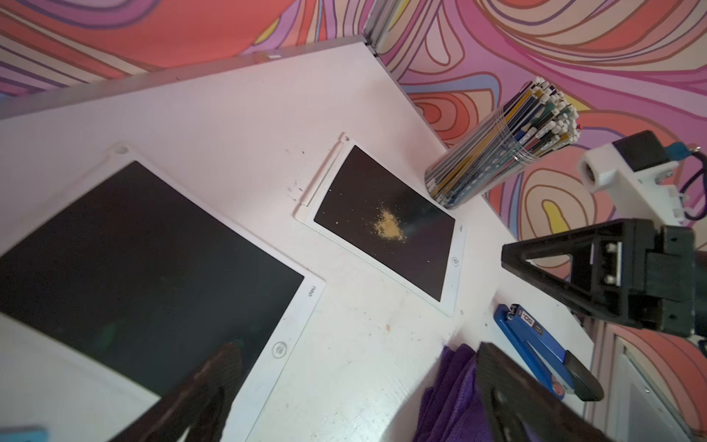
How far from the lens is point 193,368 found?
212mm

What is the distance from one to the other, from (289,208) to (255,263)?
73mm

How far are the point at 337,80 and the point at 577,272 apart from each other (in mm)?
399

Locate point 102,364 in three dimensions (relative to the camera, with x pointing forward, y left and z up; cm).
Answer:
(19.1, 19.5, -10.6)

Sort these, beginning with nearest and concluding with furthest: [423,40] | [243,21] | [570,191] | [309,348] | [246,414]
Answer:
[246,414] → [309,348] → [243,21] → [570,191] → [423,40]

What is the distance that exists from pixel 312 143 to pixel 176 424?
0.323 m

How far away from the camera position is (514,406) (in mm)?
71

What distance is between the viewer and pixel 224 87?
322 millimetres

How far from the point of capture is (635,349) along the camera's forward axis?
48.6 cm

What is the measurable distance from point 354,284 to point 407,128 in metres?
0.290

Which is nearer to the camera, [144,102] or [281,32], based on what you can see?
[144,102]

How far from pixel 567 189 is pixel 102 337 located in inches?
25.15

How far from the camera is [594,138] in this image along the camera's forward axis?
38.0 centimetres

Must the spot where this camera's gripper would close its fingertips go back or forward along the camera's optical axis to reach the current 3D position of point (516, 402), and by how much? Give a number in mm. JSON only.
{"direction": "back", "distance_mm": 25}

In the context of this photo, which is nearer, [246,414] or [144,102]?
[246,414]

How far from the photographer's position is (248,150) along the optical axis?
305mm

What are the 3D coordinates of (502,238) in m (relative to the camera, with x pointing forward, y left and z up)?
(0.453, -0.272, -0.035)

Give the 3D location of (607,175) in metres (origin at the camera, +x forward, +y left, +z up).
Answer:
(0.213, -0.219, 0.035)

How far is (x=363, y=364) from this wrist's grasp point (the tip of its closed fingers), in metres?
0.204

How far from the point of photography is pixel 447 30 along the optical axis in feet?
1.481

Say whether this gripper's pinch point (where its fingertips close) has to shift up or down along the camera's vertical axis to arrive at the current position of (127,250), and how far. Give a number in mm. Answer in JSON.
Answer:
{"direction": "up", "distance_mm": 23}

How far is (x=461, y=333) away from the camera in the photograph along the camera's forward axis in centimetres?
34.1

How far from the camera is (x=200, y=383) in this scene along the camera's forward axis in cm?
7.6

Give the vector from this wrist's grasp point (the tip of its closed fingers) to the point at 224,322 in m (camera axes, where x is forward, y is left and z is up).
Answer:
(0.137, 0.122, -0.041)

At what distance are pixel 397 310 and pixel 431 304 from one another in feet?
0.181

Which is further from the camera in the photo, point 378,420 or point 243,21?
point 243,21

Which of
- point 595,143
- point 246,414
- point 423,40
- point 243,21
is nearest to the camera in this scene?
point 246,414
